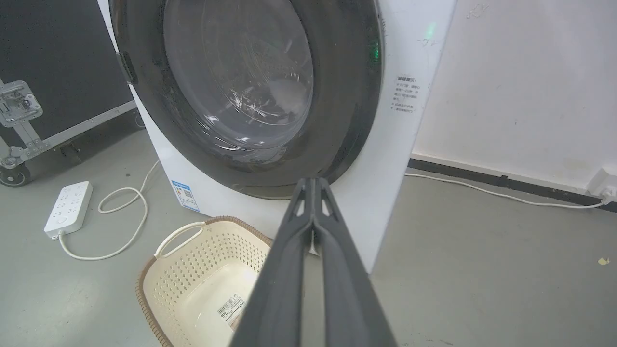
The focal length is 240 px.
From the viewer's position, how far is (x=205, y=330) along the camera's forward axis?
500 millimetres

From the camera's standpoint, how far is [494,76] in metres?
0.691

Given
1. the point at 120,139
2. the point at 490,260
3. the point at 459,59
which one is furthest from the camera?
the point at 120,139

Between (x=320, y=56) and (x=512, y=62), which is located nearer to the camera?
(x=320, y=56)

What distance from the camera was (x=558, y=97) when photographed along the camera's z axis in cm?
65.3

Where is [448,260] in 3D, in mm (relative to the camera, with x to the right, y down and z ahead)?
(388, 245, 640)

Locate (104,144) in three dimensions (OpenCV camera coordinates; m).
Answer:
(-1.010, -0.135, 1.154)

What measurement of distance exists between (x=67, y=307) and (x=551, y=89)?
141.7cm

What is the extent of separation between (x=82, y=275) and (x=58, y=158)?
801 millimetres

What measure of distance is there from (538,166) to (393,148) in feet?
2.545

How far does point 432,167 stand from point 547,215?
389 millimetres

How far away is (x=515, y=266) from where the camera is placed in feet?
2.023

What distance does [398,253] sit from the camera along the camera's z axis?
66.1 centimetres

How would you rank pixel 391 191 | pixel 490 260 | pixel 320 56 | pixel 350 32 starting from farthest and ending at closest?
pixel 490 260 > pixel 391 191 > pixel 320 56 > pixel 350 32

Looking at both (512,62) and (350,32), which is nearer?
(350,32)

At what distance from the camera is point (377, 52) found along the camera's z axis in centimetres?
25.6

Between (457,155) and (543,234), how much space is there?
35.1 cm

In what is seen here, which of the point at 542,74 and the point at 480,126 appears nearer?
the point at 542,74

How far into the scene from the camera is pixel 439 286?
0.583m

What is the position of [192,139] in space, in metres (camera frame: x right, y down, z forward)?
(-0.238, -0.067, 0.492)

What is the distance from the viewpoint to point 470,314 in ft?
1.738

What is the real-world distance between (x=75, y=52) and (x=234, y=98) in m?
0.898

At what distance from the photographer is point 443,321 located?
1.704 feet
